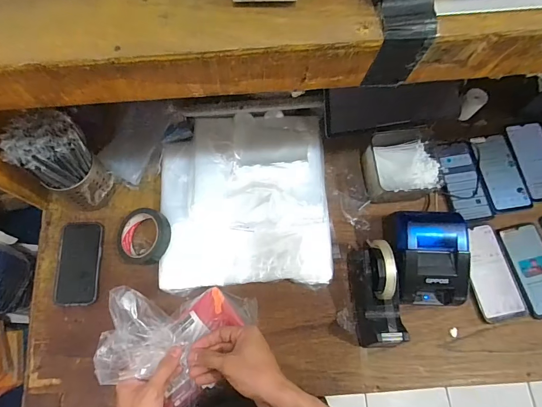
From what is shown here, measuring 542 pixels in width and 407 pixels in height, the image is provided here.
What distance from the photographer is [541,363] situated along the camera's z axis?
63.2 cm

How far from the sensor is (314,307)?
2.082 ft

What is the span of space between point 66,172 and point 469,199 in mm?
728

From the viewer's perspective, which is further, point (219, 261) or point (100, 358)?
point (219, 261)

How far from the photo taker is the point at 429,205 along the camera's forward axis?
28.03 inches

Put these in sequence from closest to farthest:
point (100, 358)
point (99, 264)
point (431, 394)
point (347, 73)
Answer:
point (347, 73)
point (100, 358)
point (99, 264)
point (431, 394)

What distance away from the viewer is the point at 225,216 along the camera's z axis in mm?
624

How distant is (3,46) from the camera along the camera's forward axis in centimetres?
29.0

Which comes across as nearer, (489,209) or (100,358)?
(100,358)

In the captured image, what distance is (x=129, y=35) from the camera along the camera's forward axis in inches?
11.79

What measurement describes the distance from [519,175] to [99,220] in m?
0.829

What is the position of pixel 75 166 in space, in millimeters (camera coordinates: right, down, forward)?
(-302, -58, 510)

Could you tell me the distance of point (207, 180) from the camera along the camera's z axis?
639 mm

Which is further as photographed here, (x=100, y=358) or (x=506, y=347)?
(x=506, y=347)

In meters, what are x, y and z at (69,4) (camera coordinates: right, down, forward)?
(-0.187, -0.184, 0.306)

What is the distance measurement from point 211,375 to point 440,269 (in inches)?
15.88

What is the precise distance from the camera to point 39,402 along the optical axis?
0.546m

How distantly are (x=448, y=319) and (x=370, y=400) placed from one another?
891 mm

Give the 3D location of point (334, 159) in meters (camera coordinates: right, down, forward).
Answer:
(0.133, -0.094, 0.747)

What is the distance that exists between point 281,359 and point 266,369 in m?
0.183

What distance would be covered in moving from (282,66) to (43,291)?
1.902 feet

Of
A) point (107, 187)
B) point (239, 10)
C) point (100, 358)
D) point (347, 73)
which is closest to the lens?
point (239, 10)

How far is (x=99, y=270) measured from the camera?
617 mm
